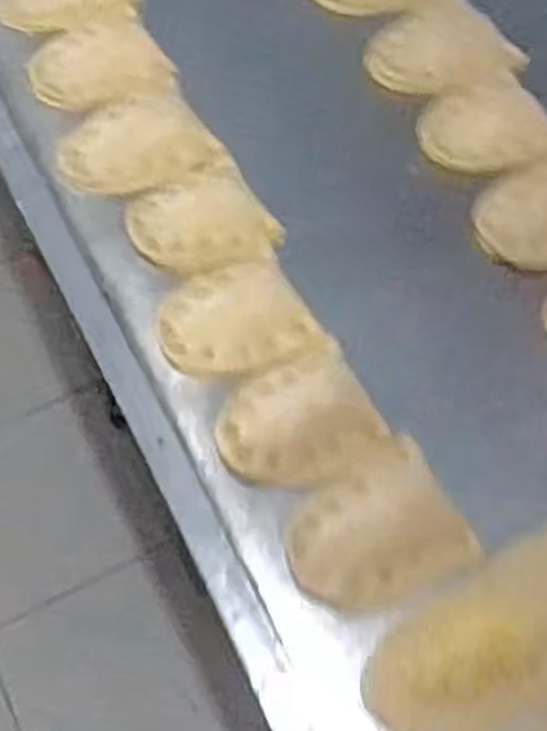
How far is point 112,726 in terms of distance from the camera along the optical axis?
131.4 centimetres

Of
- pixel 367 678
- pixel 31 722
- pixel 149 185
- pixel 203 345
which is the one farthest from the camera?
pixel 31 722

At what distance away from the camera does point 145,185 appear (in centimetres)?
73.7

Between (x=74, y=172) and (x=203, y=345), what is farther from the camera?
(x=74, y=172)

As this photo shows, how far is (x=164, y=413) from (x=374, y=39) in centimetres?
39.1

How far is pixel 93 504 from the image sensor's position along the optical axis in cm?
142.5

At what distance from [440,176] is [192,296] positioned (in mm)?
219

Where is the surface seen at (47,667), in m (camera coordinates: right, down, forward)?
(-0.328, 0.437, 1.364)

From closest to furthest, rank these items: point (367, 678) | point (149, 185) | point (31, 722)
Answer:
1. point (367, 678)
2. point (149, 185)
3. point (31, 722)

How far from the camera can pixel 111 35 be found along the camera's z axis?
0.80 m

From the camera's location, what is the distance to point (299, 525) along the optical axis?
1.963 ft

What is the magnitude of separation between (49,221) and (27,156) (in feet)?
0.23

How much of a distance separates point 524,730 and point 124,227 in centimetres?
44.7

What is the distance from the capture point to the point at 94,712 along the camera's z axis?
1.32 meters

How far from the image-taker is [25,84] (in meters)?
0.80

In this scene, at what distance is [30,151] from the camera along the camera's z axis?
0.76 meters

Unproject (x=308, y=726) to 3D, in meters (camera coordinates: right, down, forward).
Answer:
(0.021, 0.213, 0.553)

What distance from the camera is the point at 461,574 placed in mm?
578

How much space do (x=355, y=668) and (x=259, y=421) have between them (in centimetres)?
16.9

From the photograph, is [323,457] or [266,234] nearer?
[323,457]

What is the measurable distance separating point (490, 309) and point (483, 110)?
17.7 cm

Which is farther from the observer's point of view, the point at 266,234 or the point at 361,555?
the point at 266,234

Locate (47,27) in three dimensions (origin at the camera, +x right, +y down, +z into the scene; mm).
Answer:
(-197, -294, 825)
